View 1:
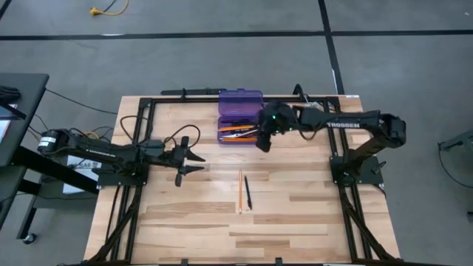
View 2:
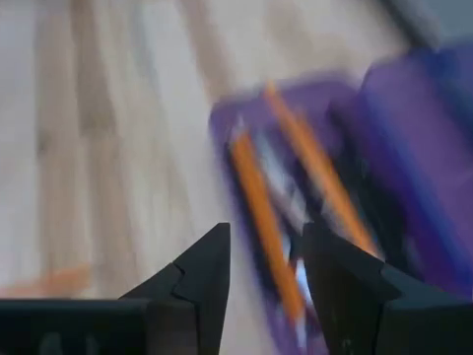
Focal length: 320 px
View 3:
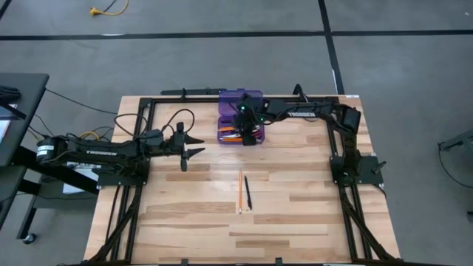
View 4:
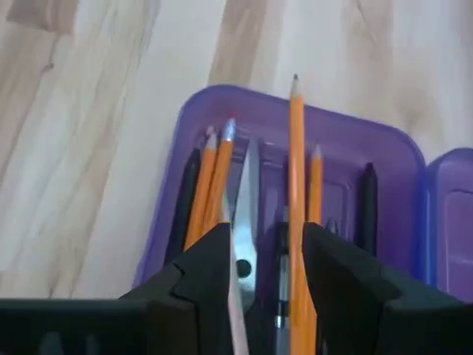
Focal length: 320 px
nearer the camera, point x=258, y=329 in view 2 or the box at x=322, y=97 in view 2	point x=258, y=329 in view 2
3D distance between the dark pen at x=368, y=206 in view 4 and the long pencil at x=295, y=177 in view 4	70 millimeters
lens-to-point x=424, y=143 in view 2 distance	307 millimeters
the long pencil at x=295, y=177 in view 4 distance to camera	154 millimeters
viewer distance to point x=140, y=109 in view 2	343 millimeters
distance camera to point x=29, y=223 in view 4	172 millimeters
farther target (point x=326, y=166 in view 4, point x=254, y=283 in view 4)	point x=326, y=166 in view 4
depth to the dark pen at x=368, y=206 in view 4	196 millimeters
